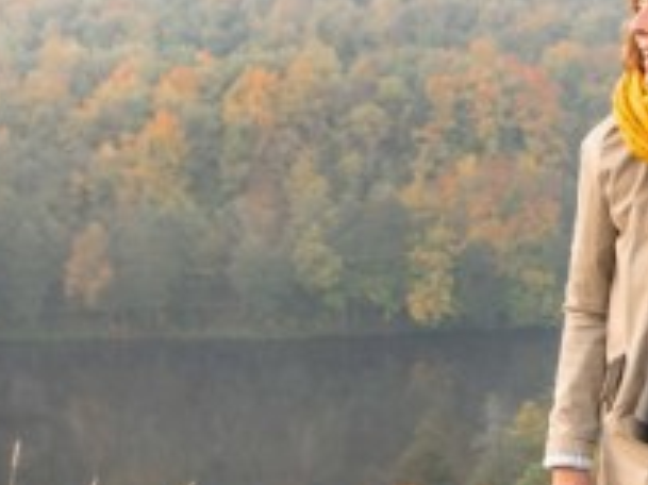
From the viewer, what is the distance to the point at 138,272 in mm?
64596

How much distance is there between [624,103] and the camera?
3.92 m

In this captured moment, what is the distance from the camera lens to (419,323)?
6367cm

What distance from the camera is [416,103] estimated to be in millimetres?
71228

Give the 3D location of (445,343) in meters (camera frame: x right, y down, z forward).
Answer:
(3.53, 2.92, 63.33)

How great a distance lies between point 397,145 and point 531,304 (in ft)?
31.3

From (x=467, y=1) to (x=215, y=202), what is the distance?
13.7 metres

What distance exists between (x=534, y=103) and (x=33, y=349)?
59.2ft

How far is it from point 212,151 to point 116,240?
6.02 m

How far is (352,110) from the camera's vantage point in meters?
71.0

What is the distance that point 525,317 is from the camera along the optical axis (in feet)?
208

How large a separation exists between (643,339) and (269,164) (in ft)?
217

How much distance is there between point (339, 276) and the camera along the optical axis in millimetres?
64959

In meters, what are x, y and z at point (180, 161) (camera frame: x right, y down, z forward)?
(-4.47, -2.57, 69.72)

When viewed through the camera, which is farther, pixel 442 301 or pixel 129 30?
pixel 129 30

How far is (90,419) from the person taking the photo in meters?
61.7

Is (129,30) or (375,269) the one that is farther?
(129,30)

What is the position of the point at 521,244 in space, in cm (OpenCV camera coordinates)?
(588, 5, 6468)

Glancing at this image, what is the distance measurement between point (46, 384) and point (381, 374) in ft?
30.9

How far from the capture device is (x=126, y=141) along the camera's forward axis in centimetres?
7055
